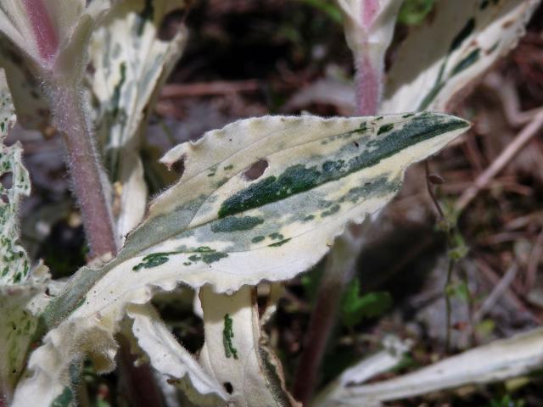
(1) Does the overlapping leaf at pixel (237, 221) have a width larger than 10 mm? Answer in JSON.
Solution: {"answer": true}
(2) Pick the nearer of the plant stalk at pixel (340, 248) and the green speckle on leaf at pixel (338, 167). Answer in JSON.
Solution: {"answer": "green speckle on leaf"}
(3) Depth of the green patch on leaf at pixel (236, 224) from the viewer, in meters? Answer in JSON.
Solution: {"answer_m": 0.203}
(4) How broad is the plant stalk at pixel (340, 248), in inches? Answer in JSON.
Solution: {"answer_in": 0.2}
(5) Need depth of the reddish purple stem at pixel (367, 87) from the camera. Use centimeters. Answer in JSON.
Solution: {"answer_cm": 23.5}
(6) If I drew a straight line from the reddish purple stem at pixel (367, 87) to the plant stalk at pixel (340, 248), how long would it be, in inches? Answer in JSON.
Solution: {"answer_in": 1.4}
